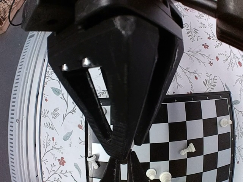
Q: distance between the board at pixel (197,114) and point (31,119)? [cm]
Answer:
34 cm.
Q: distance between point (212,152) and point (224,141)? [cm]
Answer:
3 cm.
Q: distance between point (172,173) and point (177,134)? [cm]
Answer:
7 cm.
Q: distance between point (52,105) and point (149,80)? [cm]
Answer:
26 cm.
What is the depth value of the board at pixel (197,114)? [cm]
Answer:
19 cm.
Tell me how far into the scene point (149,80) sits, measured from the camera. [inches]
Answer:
2 in.
